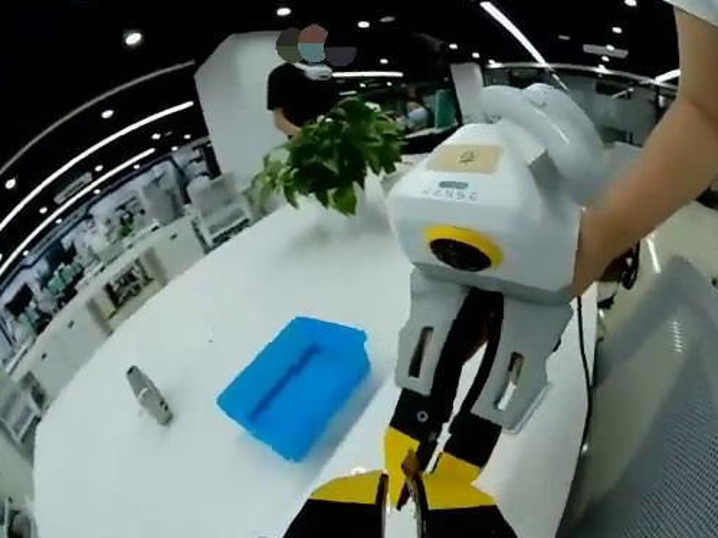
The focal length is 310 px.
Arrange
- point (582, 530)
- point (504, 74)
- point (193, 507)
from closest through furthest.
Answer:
1. point (582, 530)
2. point (193, 507)
3. point (504, 74)

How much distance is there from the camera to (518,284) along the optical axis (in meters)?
0.102

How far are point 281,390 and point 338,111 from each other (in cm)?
60.0

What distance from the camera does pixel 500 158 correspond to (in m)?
0.083

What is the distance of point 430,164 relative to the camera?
0.098m

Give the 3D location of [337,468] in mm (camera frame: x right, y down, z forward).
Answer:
(-28, 192, 252)

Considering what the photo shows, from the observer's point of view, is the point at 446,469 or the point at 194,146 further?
the point at 194,146

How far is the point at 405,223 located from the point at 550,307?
7.3 cm

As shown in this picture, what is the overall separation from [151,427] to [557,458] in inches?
21.94

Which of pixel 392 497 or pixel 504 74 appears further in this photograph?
pixel 504 74

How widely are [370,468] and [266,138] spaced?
322.1cm

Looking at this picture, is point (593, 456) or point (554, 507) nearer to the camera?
point (554, 507)

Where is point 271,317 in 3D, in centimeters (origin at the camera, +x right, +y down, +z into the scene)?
(-16.1, 8.2, 53.2)

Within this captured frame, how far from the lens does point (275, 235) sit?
0.958 metres

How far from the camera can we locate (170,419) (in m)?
0.366

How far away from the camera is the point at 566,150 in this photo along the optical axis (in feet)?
0.231

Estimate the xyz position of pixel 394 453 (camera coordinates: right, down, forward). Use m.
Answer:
(0.016, 0.093, 0.132)

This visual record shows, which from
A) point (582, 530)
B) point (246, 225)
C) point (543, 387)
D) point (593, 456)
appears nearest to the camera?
point (543, 387)

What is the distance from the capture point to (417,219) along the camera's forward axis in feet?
0.309

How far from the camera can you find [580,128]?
2.75 inches

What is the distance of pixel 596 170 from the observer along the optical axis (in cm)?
7.0

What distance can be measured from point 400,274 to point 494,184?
1.517 feet

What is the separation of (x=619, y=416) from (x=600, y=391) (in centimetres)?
5.1
